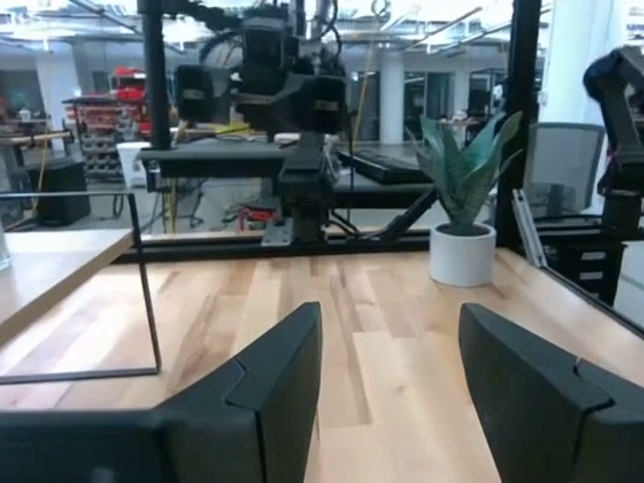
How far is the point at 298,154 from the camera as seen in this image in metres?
0.759

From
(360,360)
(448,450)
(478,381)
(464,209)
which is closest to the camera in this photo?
(478,381)

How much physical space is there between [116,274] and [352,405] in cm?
49.7

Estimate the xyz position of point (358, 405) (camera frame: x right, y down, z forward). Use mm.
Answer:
(32, 139, 365)

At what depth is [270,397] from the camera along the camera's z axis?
2.47 inches

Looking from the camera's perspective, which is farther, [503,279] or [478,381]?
[503,279]

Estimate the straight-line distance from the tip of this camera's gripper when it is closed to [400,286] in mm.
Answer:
516

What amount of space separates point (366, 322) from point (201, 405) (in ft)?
1.510

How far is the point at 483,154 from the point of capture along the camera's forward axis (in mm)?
588

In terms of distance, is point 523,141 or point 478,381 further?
point 523,141

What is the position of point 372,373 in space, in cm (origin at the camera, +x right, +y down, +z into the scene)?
(4.8, 12.6, 41.1)

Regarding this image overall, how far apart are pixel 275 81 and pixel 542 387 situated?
0.478 m

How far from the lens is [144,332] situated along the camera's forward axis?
516 millimetres

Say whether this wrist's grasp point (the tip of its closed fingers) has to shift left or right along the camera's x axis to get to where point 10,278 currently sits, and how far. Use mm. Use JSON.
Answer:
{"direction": "left", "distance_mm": 225}

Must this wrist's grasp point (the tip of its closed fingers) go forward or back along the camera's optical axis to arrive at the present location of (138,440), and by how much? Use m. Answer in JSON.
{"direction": "back", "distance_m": 0.073}

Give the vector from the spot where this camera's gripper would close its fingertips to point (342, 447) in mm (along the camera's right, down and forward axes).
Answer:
(-2, 132, 210)

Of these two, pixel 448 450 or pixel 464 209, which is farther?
pixel 464 209

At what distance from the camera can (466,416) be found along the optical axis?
343mm

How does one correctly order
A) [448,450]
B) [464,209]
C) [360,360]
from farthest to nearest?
[464,209] > [360,360] > [448,450]

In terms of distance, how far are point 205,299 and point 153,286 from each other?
101 mm

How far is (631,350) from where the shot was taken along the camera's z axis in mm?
427

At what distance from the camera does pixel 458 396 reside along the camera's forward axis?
36.9cm

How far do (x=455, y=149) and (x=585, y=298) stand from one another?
0.262 meters

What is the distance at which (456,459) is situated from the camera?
0.298 metres

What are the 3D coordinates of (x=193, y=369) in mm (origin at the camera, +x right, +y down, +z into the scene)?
(-125, 126, 435)

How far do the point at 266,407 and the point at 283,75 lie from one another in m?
0.478

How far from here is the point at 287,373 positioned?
71mm
